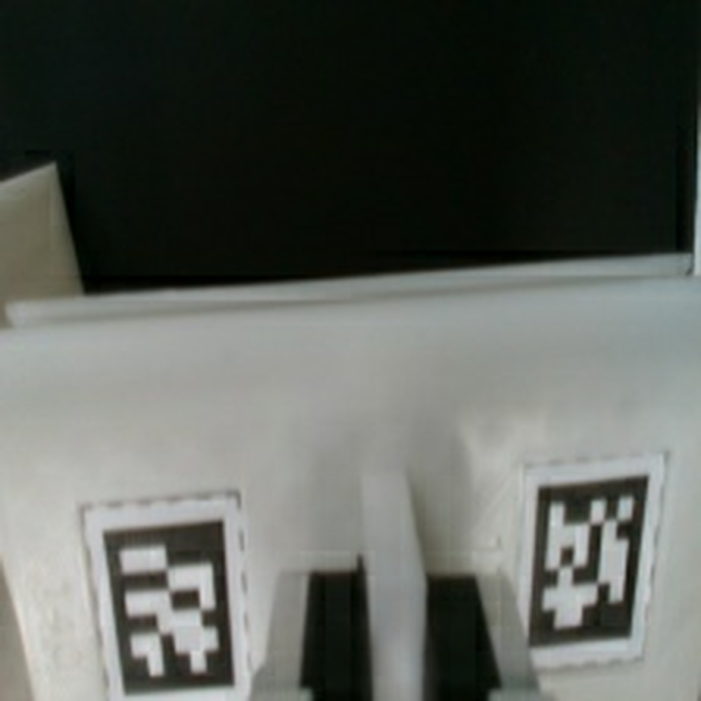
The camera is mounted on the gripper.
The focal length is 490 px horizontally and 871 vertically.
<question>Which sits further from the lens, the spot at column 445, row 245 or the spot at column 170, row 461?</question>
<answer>spot at column 445, row 245</answer>
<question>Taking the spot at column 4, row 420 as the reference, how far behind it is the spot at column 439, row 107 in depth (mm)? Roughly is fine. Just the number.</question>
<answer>23</answer>
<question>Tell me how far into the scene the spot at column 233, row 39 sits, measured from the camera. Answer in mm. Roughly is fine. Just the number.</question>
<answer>122</answer>
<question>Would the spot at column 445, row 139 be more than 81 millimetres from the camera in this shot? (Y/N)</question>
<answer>Y</answer>
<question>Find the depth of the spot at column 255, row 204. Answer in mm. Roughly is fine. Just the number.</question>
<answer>130</answer>
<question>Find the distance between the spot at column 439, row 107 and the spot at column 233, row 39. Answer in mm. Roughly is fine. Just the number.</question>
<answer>53</answer>
